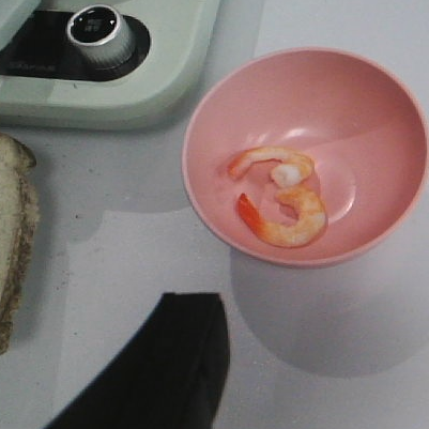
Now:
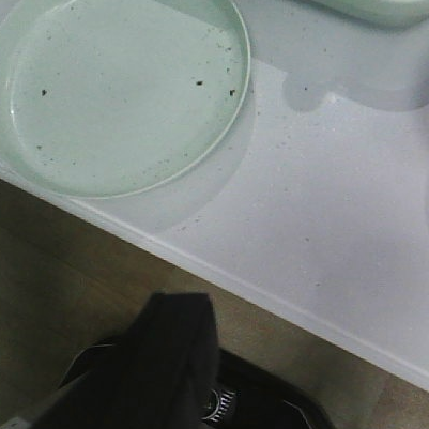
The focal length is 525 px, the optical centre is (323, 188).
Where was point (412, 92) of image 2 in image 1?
hidden
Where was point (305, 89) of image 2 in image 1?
[78, 216]
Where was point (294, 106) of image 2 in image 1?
[70, 238]
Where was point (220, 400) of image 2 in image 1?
out of view
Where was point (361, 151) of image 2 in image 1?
[152, 261]
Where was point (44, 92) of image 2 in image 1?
out of view
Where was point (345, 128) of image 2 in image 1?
[130, 243]
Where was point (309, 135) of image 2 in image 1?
[93, 263]
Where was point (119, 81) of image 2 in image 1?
out of view
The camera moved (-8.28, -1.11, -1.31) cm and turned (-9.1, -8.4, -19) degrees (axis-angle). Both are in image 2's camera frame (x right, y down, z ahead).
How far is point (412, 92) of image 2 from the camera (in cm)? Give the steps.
Same point in image 1: hidden, so can't triangulate
Depth by eye ≈ 36.2 cm
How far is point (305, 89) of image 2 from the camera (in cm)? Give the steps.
Same point in image 1: (78, 216)
Lens distortion: small
Without the rotation = (78, 216) rotated by (9.1, 8.4, 19) degrees = (180, 68)
Parallax in x = 180 - 305 = -125 px
Pixels from centre = 180 - 323 = -143 px
Depth = (focal length · move right - pixels from centre · move ahead) / parallax = (525 · (-8.28) - (-143) · (-1.31)) / (-125) = (-4347 - 187.33) / (-125) = -4534.33 / (-125) = 36.3 cm
